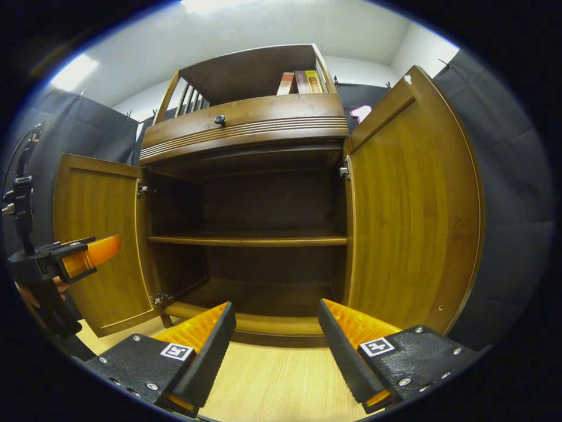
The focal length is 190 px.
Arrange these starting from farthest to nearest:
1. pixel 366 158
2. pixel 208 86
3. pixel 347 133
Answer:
pixel 208 86 > pixel 347 133 > pixel 366 158

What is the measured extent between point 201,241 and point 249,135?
307 millimetres

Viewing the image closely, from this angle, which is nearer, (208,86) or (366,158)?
(366,158)

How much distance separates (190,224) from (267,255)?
36.7 cm

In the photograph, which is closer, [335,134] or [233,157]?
[335,134]

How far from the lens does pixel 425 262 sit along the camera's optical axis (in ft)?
0.434

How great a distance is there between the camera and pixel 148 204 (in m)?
0.488

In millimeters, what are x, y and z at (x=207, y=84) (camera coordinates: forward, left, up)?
(691, 358, 743)

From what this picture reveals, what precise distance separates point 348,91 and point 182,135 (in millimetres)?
1066

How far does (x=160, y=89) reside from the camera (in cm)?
110.2

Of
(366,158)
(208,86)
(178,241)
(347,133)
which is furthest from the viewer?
(208,86)

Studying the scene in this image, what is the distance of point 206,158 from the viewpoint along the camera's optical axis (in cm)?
43.2

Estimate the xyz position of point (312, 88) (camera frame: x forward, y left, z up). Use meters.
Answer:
(0.546, -0.125, 0.515)

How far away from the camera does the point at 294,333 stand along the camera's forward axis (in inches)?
15.95

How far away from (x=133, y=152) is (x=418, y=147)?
5.573 ft

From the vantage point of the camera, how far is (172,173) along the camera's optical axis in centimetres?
58.1

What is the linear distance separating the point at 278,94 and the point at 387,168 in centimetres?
56.9

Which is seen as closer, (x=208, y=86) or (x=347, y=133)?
(x=347, y=133)

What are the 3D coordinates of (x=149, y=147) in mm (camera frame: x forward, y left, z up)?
(426, 386, 218)

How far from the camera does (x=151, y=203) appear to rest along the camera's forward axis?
0.498m

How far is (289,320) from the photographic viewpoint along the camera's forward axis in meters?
0.468

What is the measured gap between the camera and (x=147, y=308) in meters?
0.409

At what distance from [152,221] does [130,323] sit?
15.46 inches
